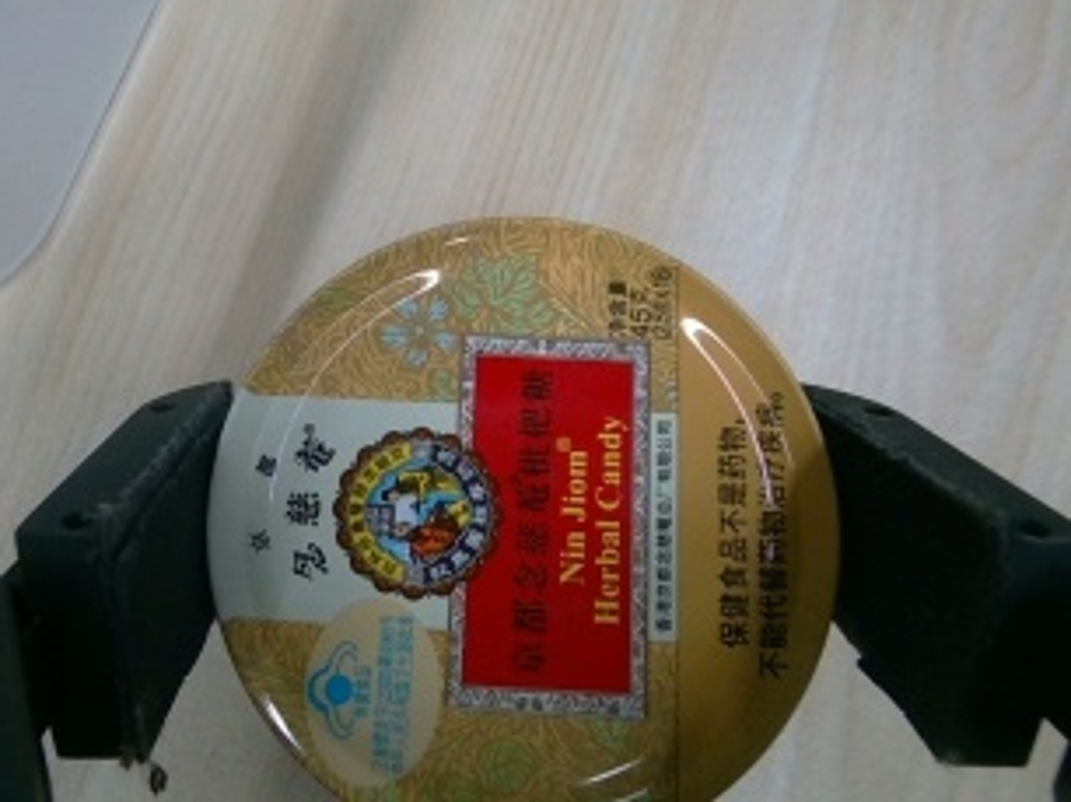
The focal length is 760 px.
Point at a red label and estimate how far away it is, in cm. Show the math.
Location: (551, 604)
Edge pixels: (547, 687), (553, 358)
Apparent size = √((553 − 547)² + (687 − 358)²) = 329 px
Actual size ≈ 3.4 cm
Depth = focal length × actual size ÷ apparent size = 760 × 3.4 ÷ 329 = 7.9 cm
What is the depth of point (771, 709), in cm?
7.8
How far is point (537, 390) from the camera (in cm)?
8.1
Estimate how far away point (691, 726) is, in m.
0.077
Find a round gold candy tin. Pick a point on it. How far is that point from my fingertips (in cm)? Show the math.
Where the fingertips would meet: at (510, 425), depth ≈ 11.2 cm
Round gold candy tin: at (526, 513), depth ≈ 8.0 cm
Forward = object depth − fingertip depth = 8.0 − 11.2 = -3.2 cm
Right of the fingertips ≈ -0.1 cm
Down from the fingertips ≈ 0.7 cm
Distance = √(forward² + right² + down²) = √((-3.2)² + (-0.1)² + 0.7²) = 3.3 cm
